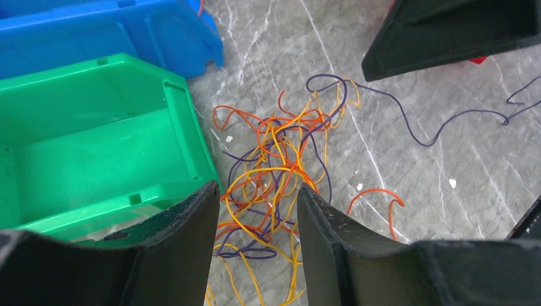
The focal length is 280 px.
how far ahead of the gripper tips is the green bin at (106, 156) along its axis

0.081 meters.

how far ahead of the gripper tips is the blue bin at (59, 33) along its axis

0.100 meters.

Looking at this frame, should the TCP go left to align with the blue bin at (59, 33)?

Yes.

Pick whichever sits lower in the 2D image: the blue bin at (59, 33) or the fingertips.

The fingertips.

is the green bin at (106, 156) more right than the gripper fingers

No.

